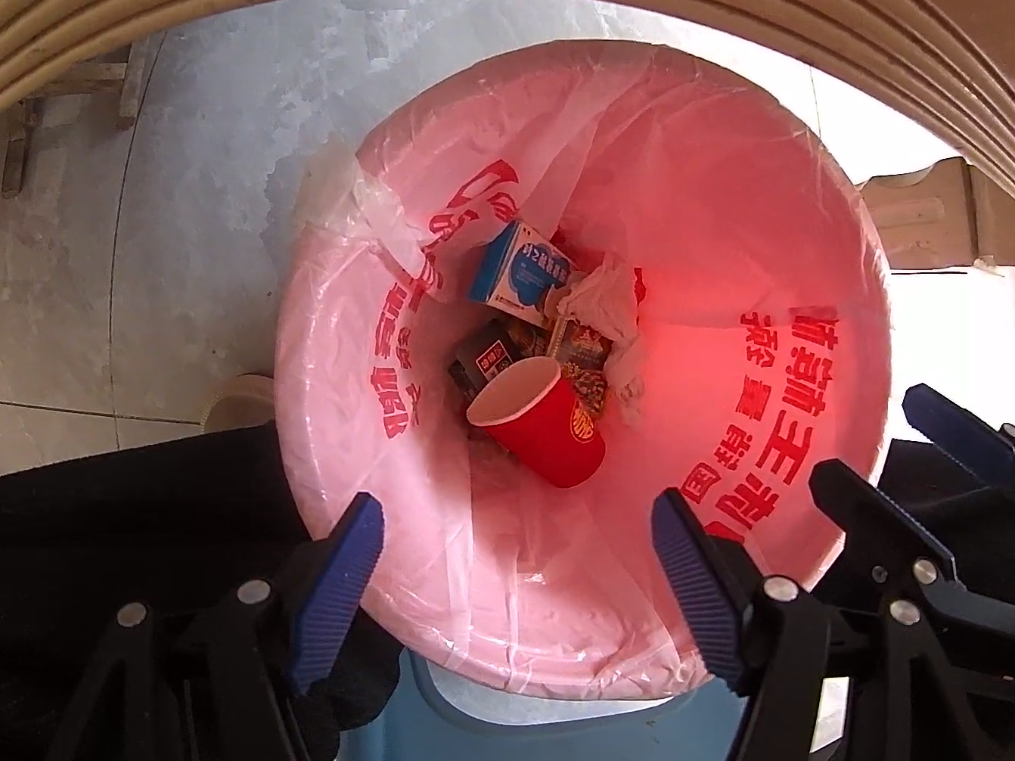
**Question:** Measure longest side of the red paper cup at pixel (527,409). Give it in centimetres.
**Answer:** Roughly 10.1 centimetres at its longest.

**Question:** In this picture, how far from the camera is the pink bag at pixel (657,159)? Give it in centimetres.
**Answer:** 19.1 centimetres, roughly.

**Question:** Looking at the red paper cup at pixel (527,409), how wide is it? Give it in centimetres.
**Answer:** Somewhere near 6.1 centimetres.

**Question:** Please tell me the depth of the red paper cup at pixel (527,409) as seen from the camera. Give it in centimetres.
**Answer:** 30.3 centimetres.

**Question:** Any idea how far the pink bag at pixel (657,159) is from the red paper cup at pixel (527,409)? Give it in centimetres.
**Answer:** That's roughly 17.5 centimetres.

